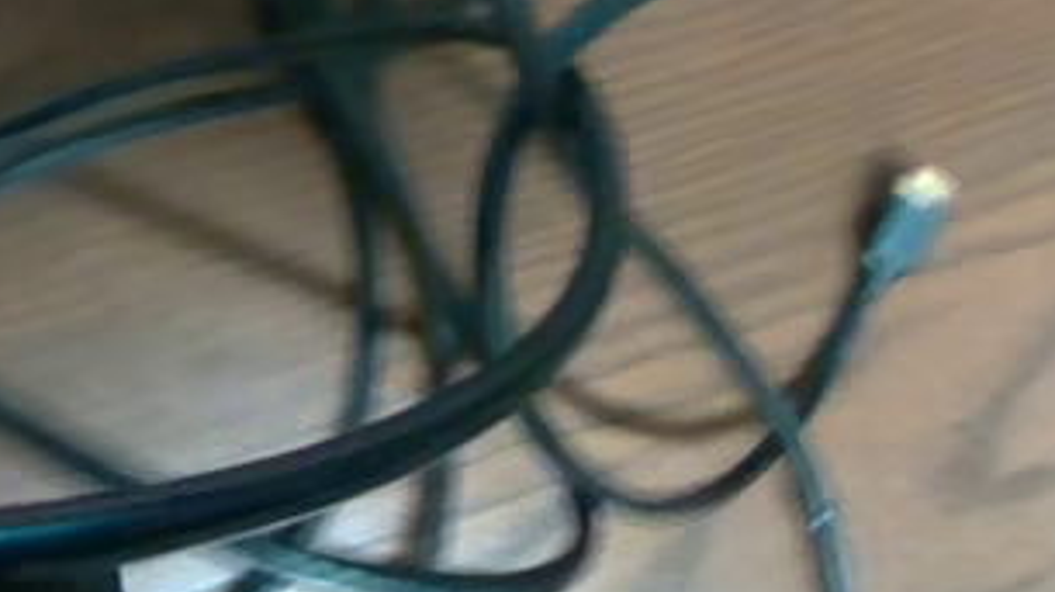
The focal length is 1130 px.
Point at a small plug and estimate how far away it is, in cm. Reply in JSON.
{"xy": [918, 209], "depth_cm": 30.1}
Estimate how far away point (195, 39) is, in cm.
24.4
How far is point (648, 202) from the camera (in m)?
0.28
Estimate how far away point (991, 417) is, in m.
0.31
